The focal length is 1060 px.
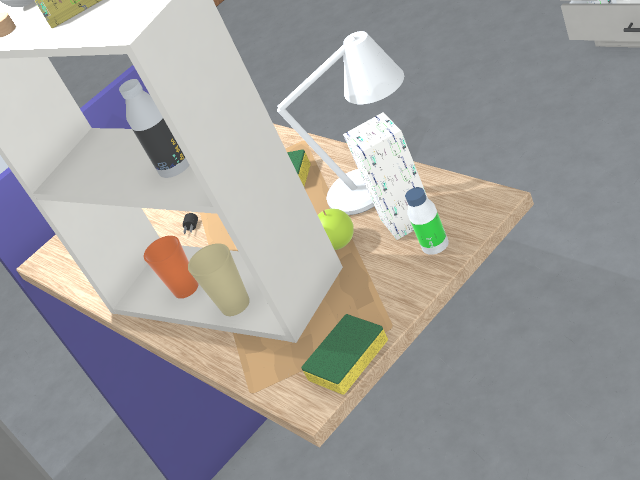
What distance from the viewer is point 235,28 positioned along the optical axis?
4.328 metres

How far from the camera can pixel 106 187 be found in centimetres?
160.2

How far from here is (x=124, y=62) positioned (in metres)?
4.472

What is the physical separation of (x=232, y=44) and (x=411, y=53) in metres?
2.315

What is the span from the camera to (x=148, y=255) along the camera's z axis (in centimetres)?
175.8

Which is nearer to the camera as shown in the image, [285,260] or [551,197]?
[285,260]

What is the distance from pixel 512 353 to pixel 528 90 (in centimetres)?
106.7

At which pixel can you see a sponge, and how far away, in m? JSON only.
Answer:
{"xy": [344, 353], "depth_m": 1.524}

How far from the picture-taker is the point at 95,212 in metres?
1.782

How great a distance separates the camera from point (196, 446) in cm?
251.5

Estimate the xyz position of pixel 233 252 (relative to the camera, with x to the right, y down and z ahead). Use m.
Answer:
(-0.149, 0.022, 1.827)

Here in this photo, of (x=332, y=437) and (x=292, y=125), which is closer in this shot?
(x=292, y=125)

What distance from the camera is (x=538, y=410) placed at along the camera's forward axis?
93.47 inches

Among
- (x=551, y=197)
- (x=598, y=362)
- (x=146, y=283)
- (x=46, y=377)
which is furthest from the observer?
(x=46, y=377)

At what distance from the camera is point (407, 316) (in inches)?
62.11

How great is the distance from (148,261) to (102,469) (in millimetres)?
1184

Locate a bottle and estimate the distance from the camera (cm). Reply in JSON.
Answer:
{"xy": [426, 222], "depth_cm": 161.6}

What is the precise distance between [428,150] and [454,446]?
3.699 ft

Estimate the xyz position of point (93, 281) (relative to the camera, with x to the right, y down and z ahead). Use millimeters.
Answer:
(-382, 70, 1791)
